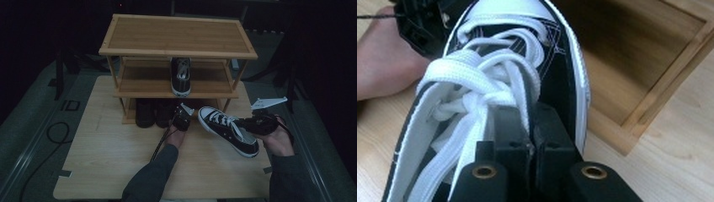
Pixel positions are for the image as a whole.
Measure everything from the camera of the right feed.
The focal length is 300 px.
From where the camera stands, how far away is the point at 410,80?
28.8cm

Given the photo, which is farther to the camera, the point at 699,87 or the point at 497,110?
the point at 699,87

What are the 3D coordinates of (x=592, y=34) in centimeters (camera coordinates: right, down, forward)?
(6.7, -8.1, 37.6)

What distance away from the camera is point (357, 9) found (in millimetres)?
385

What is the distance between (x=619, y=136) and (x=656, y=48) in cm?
12.9

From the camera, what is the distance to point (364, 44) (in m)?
0.269

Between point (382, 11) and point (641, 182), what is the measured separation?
30.5 centimetres

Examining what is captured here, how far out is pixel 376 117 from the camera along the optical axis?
1.011 feet

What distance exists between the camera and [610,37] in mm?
375

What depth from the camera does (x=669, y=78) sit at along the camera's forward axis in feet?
1.135

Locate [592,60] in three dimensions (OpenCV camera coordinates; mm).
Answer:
(64, -47, 357)

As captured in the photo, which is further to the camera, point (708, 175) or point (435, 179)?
point (708, 175)

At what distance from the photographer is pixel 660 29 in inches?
15.11

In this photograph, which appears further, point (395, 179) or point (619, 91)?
point (619, 91)

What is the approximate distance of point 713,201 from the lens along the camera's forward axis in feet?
0.959

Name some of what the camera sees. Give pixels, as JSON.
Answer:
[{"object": "black-and-white laced canvas sneaker", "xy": [511, 52]}]

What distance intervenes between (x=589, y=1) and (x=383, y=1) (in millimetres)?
283

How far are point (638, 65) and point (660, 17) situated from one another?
0.083m
